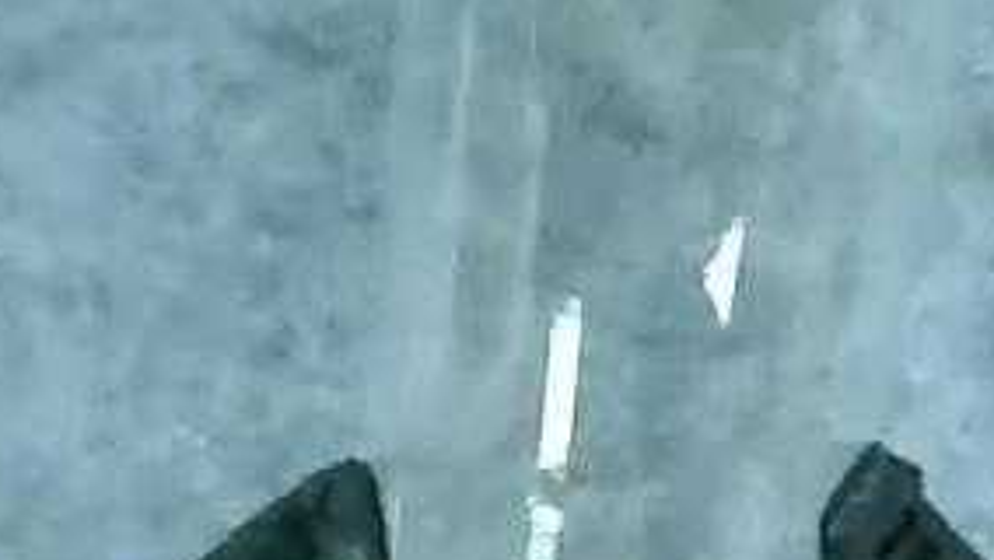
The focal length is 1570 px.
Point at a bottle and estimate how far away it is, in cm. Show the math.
Location: (670, 50)
Edges: (393, 106), (917, 149)
Span in pixels = sqrt((917 - 393)**2 + (149 - 106)**2) = 526 px
Actual span ~ 4.7 cm
Depth = focal length * actual span / span in pixels = 1570 * 4.7 / 526 = 14.0 cm
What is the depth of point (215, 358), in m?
0.14
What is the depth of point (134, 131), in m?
0.14
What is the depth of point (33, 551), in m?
0.15
